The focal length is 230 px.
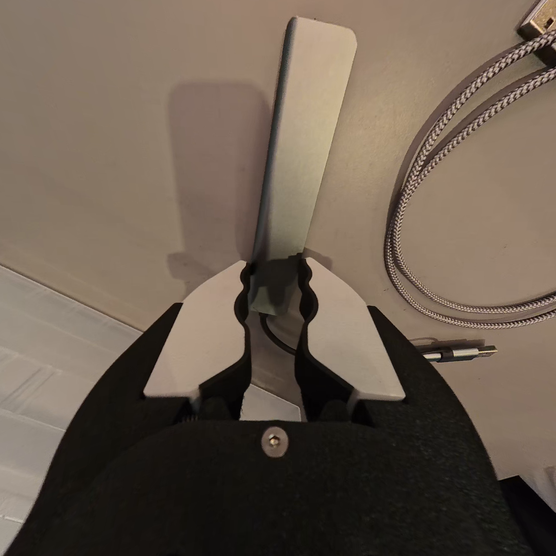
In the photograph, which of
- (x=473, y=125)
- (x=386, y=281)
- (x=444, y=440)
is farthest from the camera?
(x=386, y=281)

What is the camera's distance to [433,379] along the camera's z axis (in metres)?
0.066

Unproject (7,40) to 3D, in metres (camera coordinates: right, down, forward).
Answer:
(-0.118, -0.104, 0.102)

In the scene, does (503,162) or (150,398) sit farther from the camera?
(503,162)

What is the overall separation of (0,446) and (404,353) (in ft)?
0.547

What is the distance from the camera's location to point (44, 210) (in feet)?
0.461

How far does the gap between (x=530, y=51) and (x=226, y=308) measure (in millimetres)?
148

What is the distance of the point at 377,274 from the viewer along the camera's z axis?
14.6 centimetres

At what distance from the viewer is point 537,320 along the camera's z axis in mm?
145

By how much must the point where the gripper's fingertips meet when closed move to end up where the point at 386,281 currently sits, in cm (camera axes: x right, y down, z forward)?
(6.9, 1.1, 0.4)

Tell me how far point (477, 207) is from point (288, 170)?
0.101 meters

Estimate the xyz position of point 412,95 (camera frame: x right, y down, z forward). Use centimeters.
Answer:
(5.8, -7.9, 10.1)

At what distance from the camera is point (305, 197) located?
0.118 metres

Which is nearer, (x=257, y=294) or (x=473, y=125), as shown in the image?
(x=473, y=125)

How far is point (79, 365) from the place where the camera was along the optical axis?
0.140m

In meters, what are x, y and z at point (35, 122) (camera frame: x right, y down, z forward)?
(-0.122, -0.078, 0.117)

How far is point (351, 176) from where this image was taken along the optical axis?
0.119 meters

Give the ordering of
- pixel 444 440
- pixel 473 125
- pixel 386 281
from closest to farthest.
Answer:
pixel 444 440, pixel 473 125, pixel 386 281

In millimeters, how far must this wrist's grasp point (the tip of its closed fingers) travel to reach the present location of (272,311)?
33

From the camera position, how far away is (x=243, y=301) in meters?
0.099

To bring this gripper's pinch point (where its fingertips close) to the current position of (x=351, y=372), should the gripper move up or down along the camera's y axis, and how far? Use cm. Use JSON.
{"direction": "down", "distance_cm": 3.6}

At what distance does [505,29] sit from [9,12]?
0.200m

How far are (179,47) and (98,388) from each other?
0.133 meters

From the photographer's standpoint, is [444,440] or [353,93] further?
[353,93]

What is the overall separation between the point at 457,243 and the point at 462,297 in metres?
0.039

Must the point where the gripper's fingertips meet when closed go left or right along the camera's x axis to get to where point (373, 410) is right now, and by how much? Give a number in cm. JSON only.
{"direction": "right", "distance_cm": 2.5}

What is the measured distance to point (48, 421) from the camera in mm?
114
